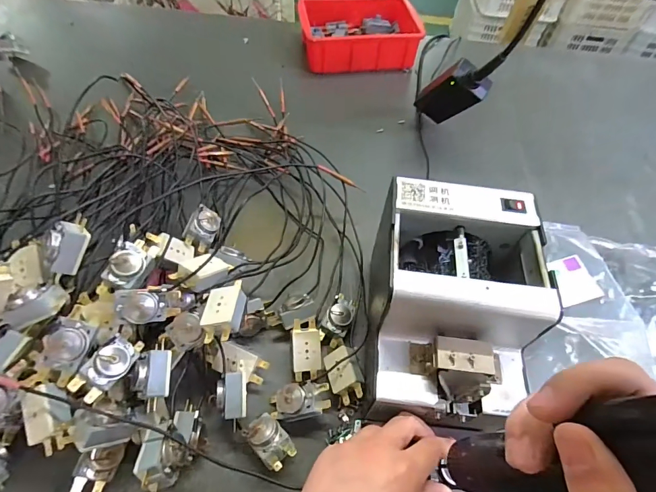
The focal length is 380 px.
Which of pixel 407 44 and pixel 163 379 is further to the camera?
pixel 407 44

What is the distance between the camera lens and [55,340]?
0.29 meters

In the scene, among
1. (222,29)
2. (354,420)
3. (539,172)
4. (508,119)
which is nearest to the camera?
(354,420)

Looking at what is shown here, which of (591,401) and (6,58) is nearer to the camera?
(591,401)

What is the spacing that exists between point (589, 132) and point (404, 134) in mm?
308

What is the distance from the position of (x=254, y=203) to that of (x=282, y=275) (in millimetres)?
110

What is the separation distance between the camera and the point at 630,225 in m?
0.50

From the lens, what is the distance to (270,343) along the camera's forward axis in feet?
1.31

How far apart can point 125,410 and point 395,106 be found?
0.61m

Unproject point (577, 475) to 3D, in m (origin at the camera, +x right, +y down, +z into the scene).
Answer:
(0.095, 0.088, 0.142)

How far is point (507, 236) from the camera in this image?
33.6cm

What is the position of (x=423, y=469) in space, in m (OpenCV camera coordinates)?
(0.066, 0.155, 0.260)

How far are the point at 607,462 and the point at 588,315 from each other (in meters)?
0.33

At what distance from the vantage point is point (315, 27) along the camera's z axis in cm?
69.0

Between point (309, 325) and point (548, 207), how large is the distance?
0.39 metres

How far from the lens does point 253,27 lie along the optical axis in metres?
0.70

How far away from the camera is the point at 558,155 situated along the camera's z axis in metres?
0.59

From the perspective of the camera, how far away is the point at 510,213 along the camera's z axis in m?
0.32

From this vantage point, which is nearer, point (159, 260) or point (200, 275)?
point (200, 275)

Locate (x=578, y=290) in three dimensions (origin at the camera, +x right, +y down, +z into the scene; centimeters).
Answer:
(25.0, 4.5, 37.5)

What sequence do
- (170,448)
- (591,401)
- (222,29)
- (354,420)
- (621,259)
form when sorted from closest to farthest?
(591,401), (170,448), (354,420), (621,259), (222,29)

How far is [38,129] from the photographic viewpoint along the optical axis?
540mm

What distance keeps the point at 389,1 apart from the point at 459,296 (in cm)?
64.2
